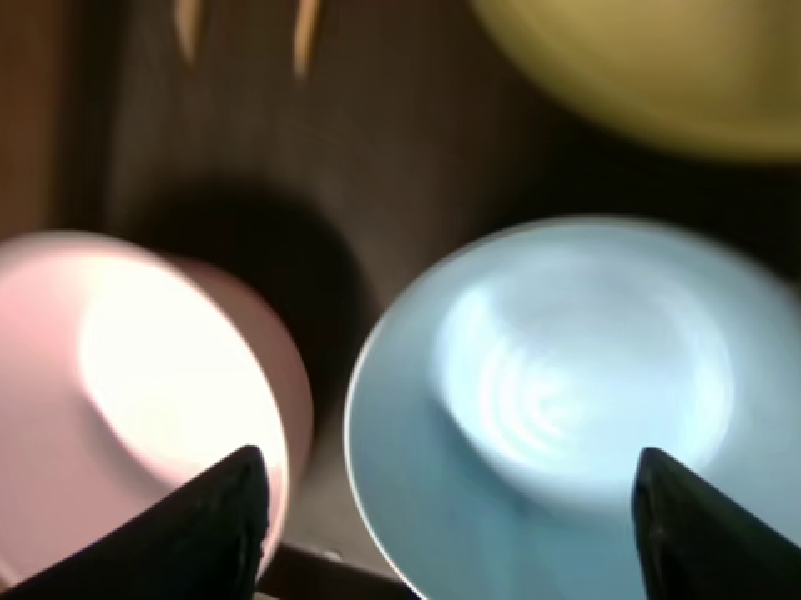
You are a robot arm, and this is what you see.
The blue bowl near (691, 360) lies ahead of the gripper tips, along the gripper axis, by 3.0 inches.
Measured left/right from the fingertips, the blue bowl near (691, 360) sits 3.1 inches right.
